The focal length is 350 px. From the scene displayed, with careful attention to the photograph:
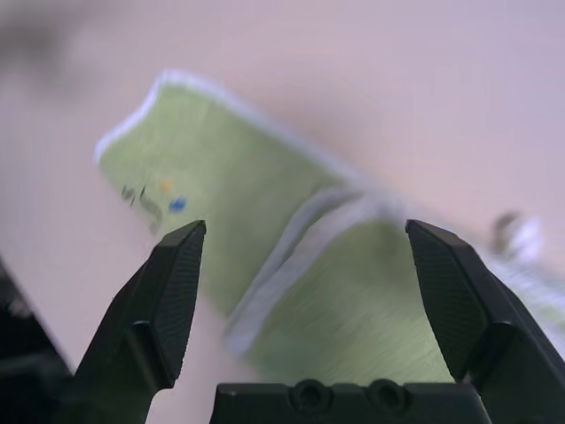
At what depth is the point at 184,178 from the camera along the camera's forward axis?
0.259 meters

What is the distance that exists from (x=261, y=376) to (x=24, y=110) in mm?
372

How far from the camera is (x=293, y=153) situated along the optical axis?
0.763 feet

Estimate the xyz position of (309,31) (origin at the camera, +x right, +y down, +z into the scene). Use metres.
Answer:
(0.020, -0.135, 0.257)

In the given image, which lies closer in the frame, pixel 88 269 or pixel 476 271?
pixel 476 271

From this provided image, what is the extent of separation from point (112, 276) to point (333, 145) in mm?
194

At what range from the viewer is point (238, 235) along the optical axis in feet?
0.753

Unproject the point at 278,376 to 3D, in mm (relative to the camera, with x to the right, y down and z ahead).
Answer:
(-2, 94, 196)

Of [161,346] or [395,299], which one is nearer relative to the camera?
[161,346]

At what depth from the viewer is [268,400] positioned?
60 mm

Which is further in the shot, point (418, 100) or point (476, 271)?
point (418, 100)

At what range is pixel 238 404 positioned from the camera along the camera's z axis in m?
0.060

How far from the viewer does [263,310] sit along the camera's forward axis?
209 mm

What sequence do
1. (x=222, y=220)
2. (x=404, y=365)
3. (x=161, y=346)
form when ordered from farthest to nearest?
(x=222, y=220), (x=404, y=365), (x=161, y=346)

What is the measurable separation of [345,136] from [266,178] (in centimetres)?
5.8

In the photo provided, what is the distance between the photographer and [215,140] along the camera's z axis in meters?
0.259

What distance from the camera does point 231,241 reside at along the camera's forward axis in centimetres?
23.0

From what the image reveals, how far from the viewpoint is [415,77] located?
0.697 ft

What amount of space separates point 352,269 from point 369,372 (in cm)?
5.3

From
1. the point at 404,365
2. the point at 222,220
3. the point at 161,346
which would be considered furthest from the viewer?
the point at 222,220

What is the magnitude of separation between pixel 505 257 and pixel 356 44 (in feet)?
0.537

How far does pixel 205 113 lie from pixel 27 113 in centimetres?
22.9

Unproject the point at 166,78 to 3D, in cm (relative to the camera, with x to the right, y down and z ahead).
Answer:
(-9.7, -11.2, 28.6)
